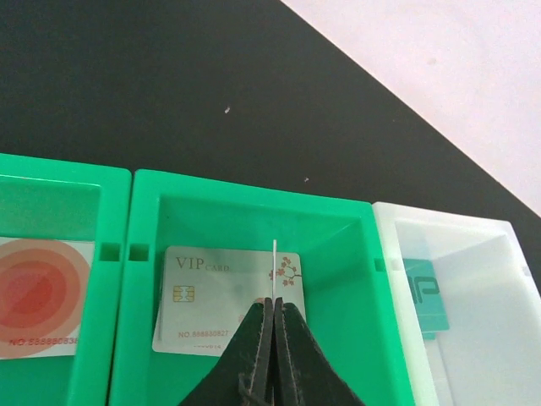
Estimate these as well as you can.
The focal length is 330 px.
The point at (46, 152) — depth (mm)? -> 198 millimeters, roughly.
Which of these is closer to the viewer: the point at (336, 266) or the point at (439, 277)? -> The point at (336, 266), I think.
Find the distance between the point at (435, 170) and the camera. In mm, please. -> Its depth is about 367 millimeters.
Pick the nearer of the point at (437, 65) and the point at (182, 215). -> The point at (182, 215) is in front.
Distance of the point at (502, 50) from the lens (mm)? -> It's about 324 millimeters away.
